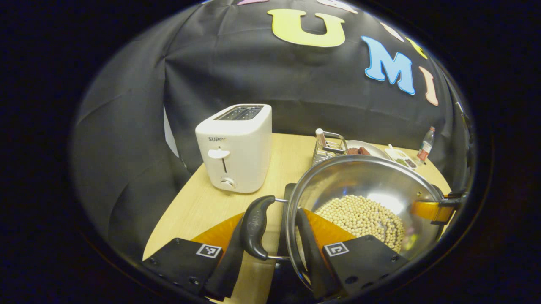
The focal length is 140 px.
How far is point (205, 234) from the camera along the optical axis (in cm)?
7.6

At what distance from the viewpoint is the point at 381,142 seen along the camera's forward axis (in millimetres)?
478

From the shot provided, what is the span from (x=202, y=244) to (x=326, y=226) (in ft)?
0.300

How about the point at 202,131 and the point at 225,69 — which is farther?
the point at 225,69

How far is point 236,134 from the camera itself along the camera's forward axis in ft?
0.559

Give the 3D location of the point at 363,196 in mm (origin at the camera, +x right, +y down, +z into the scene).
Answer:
(165, 88, 186)

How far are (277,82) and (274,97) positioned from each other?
0.226 feet

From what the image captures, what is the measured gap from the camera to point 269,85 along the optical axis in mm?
420

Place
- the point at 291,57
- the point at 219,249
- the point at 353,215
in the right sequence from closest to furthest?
the point at 219,249
the point at 353,215
the point at 291,57

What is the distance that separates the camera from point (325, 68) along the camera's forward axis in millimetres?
350

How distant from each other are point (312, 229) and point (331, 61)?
516 mm

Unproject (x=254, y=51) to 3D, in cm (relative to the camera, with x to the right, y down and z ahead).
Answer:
(-5.4, -38.0, 32.3)

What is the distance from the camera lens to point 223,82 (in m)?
0.415

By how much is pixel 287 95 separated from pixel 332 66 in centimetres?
21.1

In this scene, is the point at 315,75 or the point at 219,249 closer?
the point at 219,249

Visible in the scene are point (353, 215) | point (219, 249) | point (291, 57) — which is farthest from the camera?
point (291, 57)

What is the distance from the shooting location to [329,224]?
0.088m

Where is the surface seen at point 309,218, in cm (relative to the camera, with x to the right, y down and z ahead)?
(3.4, 6.7, 10.4)

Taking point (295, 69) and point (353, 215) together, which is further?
point (295, 69)

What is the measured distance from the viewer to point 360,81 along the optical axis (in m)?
0.347

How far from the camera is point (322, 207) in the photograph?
17.6 cm

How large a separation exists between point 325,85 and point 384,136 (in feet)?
1.263

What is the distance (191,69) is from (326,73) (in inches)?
20.38
